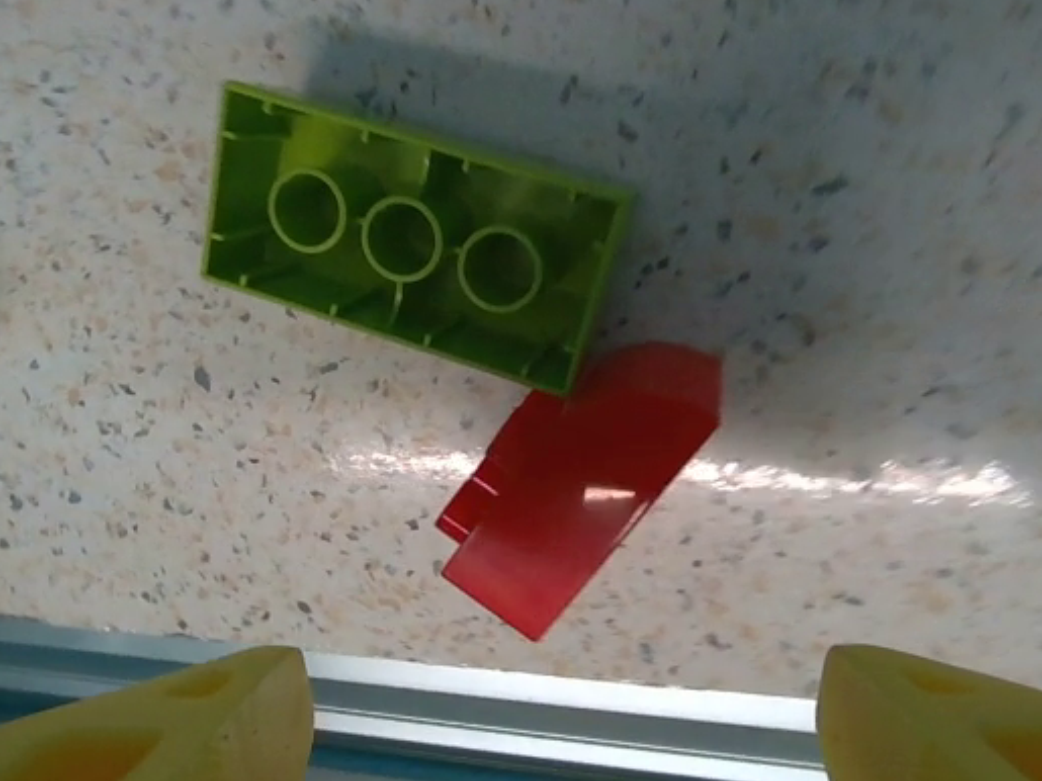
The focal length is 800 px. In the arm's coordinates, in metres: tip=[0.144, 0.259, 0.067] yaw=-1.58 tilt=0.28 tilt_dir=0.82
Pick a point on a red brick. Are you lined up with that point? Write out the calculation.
Red brick: at (583, 486)
Where the gripper would land: (600, 575)
Gap right in the image ≈ -0.002 m
Gap up in the image ≈ 0.015 m
Image right, in the arm's axes = (cos(yaw), sin(yaw)) = (cos(-1.58), sin(-1.58)) = (-0.009, -1.000)
Image up, in the arm's axes = (-sin(yaw), cos(yaw)) = (1.000, -0.009)
Move = gap right * image right + gap up * image up = -0.002 * (-0.009, -1.000) + 0.015 * (1.000, -0.009) = (0.015, 0.002) m
Target = tip + move = (0.144, 0.259) + (0.015, 0.002) = (0.159, 0.261) m
Distance to move = sqrt(0.015^2 + 0.002^2) = 0.015 m
Lined up (within 0.02 m)? 0.015 < 0.02, so yes
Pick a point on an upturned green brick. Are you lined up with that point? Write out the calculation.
Upturned green brick: at (417, 264)
Where the gripper would land: (600, 575)
Gap right in the image ≈ -0.031 m
Gap up in the image ≈ 0.045 m
Image right, in the arm's axes = (cos(yaw), sin(yaw)) = (cos(-1.58), sin(-1.58)) = (-0.009, -1.000)
Image up, in the arm's axes = (-sin(yaw), cos(yaw)) = (1.000, -0.009)
Move = gap right * image right + gap up * image up = -0.031 * (-0.009, -1.000) + 0.045 * (1.000, -0.009) = (0.045, 0.031) m
Target = tip + move = (0.144, 0.259) + (0.045, 0.031) = (0.189, 0.290) m
Distance to move = sqrt(0.045^2 + 0.031^2) = 0.055 m
Lined up (within 0.02 m)? 0.055 >= 0.02, so no
